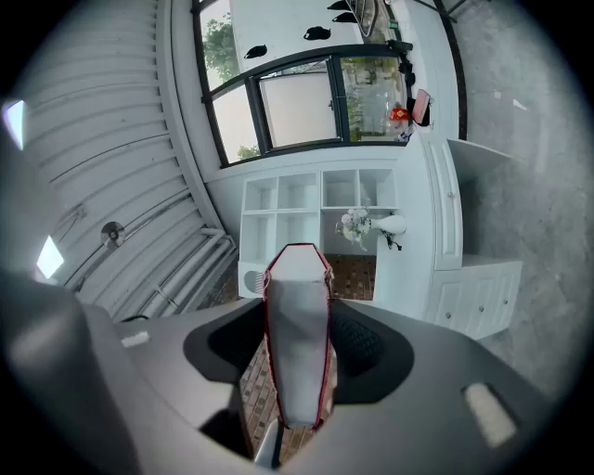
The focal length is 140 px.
Estimate how far from the lens the spot at column 201, row 293 is. In feet, please. Round it. Answer in JSON. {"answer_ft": 5}
Need depth of the spot at column 228, row 209 from the camera. In feet, please. Round it. Answer in JSON. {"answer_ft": 6}
The spot at column 189, row 266 — depth, in feet? Round it. Answer in JSON. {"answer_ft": 4}
Tell me: the spot at column 381, row 201 or the spot at column 292, row 229, which is nearer the camera? Answer in JSON. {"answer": "spot at column 381, row 201"}
whats closer to the camera the spot at column 419, row 250 or the spot at column 276, row 313
Answer in JSON. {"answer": "spot at column 276, row 313"}
Please give distance of the spot at column 201, row 293 from the spot at column 419, row 250. In feet, please. Round it. Answer in JSON. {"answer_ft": 7}
